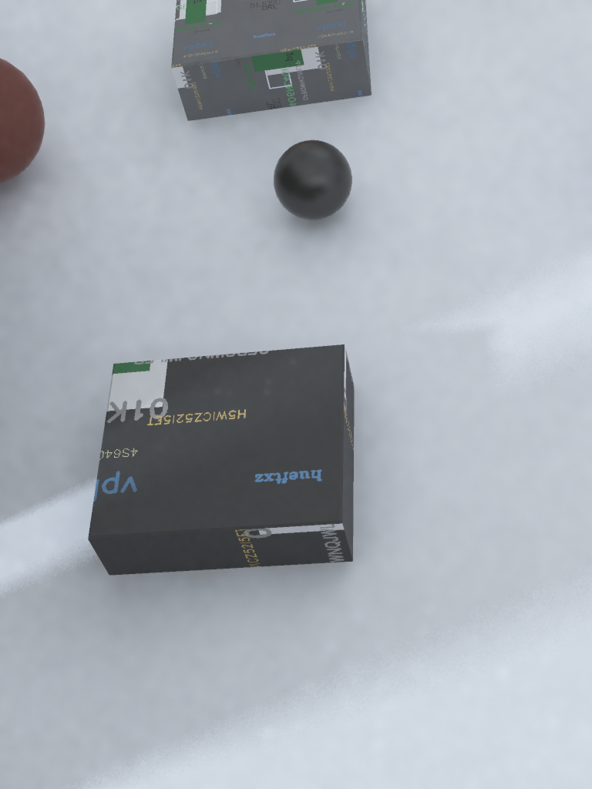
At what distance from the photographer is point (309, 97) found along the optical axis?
22.54 inches

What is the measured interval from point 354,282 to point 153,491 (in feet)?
0.420

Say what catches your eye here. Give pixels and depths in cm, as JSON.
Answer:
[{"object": "ball", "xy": [312, 179], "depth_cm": 50.9}]

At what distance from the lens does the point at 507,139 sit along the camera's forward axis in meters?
0.542

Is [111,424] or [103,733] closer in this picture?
[103,733]

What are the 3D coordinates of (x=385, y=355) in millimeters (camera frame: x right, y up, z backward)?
(33, 14, -485)

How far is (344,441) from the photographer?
438 millimetres

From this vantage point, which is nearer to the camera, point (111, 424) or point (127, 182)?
point (111, 424)

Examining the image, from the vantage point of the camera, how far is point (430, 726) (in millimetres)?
397

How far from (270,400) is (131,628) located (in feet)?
0.295

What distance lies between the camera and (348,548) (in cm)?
42.8

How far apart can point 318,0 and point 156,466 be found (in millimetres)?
241

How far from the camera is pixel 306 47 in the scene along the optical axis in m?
0.551

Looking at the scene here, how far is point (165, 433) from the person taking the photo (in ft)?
1.470

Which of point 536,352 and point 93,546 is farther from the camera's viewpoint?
point 536,352

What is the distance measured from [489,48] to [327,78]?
0.246 feet

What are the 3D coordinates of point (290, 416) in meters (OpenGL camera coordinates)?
(-0.002, -0.007, -0.443)

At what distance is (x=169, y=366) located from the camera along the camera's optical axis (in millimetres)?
466
